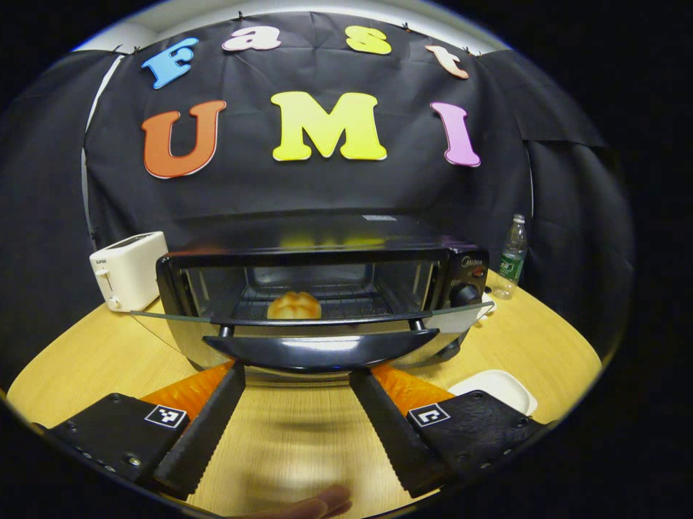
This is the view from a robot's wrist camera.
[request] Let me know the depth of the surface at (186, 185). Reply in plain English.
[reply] It's 20.3 inches away.
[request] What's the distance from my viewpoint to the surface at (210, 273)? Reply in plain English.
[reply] The depth is 8.9 inches.
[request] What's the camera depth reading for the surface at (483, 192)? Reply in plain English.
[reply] Depth: 27.5 inches.
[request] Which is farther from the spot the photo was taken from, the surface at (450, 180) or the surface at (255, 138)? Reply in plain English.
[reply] That would be the surface at (450, 180).
